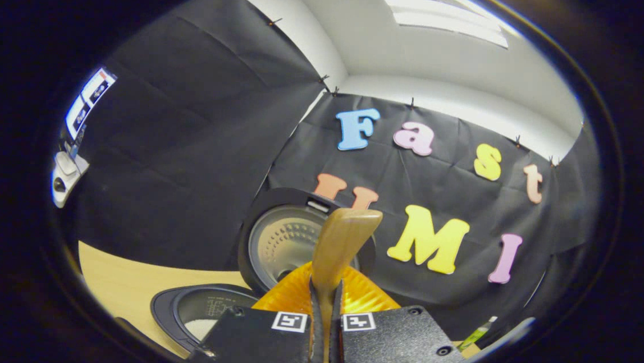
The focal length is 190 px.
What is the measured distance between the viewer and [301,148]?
3.737 feet

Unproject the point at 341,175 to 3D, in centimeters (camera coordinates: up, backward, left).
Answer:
(3.7, -103.5, -11.1)

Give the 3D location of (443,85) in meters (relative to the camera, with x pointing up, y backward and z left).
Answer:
(1.266, -1.473, -1.370)

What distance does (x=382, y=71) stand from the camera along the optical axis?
1.998m

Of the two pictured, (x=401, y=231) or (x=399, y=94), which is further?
(x=399, y=94)

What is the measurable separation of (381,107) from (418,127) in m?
0.323

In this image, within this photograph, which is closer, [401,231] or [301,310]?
[301,310]

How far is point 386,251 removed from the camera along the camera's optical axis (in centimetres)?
76.6

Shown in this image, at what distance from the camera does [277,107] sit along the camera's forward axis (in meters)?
1.030

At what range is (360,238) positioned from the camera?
9.7cm

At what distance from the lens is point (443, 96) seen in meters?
1.398

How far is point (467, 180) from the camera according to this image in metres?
0.825

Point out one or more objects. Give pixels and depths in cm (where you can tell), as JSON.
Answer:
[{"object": "rice cooker", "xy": [197, 312]}, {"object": "lid", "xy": [291, 240], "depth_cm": 30.7}, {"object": "wooden spoon", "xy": [341, 245], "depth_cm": 9.7}]

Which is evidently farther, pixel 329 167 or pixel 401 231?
pixel 329 167

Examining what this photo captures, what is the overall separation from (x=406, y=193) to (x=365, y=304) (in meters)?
0.923

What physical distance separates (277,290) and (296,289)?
0.038 feet

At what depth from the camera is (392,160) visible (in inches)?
39.65

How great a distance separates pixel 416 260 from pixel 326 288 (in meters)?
0.817
